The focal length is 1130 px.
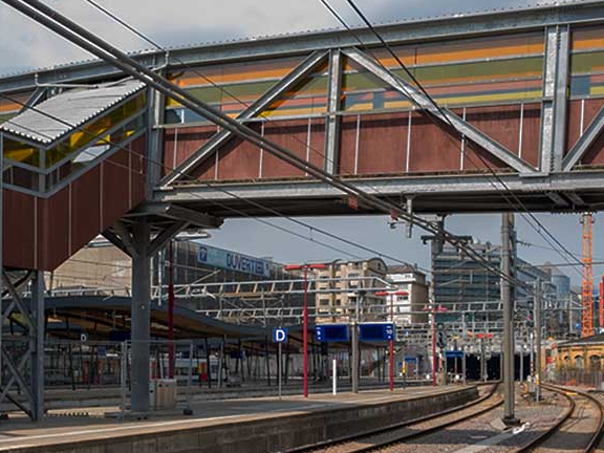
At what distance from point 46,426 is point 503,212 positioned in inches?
522

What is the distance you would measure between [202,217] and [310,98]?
16.7 ft

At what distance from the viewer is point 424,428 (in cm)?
3754

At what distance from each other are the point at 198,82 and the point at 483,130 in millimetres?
7788

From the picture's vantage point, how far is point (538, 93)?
2668cm

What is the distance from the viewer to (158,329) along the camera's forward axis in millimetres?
51291

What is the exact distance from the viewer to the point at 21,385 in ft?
80.5

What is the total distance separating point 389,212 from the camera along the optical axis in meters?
27.3

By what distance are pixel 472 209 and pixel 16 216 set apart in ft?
39.5

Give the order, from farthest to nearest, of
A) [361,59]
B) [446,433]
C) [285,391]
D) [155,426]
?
[285,391] > [446,433] > [361,59] > [155,426]

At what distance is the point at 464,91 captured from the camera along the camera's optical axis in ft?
89.6

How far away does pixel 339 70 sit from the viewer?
2831cm

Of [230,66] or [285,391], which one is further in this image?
[285,391]

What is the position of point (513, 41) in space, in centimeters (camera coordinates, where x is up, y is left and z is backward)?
(437, -497, -2710)

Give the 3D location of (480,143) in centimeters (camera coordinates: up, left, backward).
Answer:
(195, -417, -2678)

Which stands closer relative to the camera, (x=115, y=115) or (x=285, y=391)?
(x=115, y=115)

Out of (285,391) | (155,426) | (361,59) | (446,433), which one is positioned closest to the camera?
(155,426)

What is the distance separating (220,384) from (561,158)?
3270cm

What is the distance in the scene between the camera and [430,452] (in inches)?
1108

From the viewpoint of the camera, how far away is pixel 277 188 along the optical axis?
1118 inches

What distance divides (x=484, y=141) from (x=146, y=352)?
34.8 feet

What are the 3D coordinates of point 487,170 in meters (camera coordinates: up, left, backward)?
(1.31, -4.32, -26.85)

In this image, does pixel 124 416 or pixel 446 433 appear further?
pixel 446 433
